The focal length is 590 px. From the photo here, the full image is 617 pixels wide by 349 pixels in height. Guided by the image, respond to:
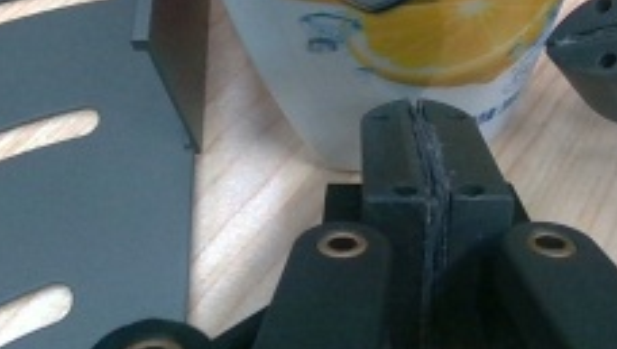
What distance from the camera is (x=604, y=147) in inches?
5.04

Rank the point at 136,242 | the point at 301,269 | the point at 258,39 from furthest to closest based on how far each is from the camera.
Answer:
the point at 136,242
the point at 258,39
the point at 301,269

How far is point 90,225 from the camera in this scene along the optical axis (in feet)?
0.413

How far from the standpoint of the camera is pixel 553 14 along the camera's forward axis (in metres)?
0.093

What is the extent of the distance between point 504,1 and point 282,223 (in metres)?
0.066

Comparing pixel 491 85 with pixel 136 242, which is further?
pixel 136 242

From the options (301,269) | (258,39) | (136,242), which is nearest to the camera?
(301,269)

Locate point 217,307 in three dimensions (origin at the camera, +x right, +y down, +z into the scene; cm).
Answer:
(-1.7, 2.6, 11.9)

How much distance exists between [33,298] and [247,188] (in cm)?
4.6

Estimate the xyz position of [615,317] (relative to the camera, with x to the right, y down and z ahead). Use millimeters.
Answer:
(30, 14, 55)

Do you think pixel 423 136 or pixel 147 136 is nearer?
pixel 423 136

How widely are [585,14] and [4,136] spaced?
0.415 ft

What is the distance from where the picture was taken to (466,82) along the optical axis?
0.092 metres

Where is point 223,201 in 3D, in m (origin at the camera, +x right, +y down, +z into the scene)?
(-0.018, 0.006, 0.129)

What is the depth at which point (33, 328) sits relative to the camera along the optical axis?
0.118 metres

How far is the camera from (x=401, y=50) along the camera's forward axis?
8.8cm

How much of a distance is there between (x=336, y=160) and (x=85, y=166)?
0.180 feet

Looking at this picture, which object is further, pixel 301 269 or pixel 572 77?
pixel 572 77

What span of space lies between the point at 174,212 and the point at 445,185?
0.070 m

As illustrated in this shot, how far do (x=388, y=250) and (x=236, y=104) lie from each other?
8.0cm

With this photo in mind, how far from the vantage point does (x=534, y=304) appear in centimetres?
5.9

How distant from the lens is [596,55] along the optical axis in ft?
0.324

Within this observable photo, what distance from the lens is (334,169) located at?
130 mm
